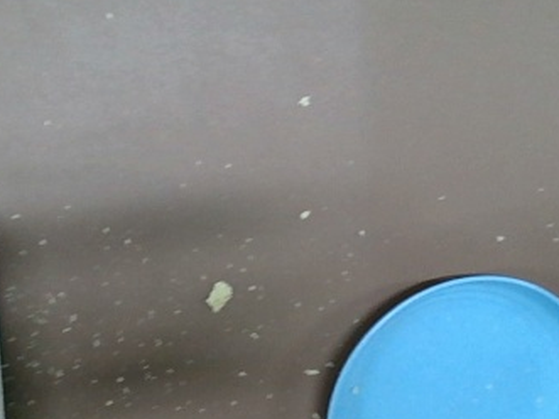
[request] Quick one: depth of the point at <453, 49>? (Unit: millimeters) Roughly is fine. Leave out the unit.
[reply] 430
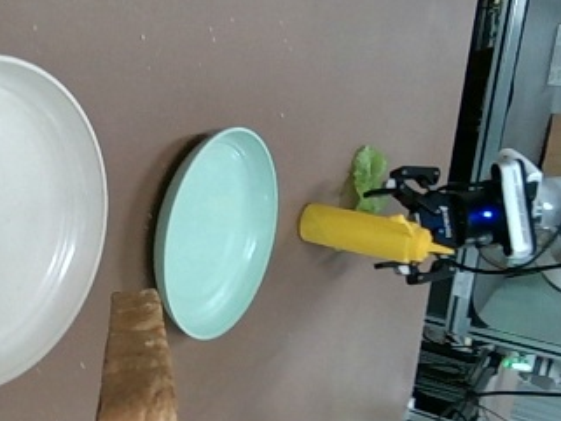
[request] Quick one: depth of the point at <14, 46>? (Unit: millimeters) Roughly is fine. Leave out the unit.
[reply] 408
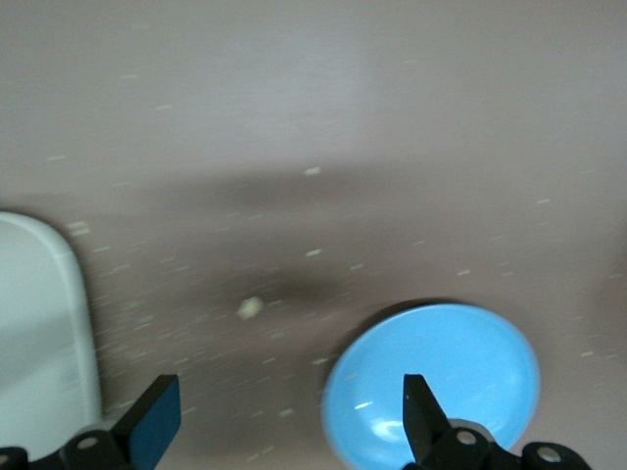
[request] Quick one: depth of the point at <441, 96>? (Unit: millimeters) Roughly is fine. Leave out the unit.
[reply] 304
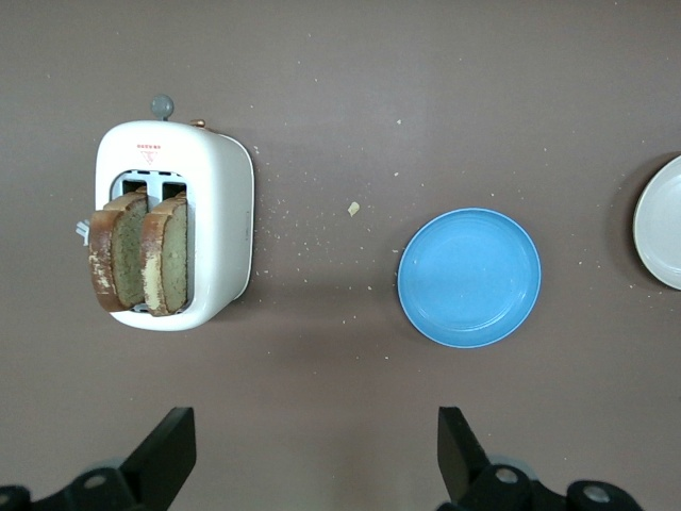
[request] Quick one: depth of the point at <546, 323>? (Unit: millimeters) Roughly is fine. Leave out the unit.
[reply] 601
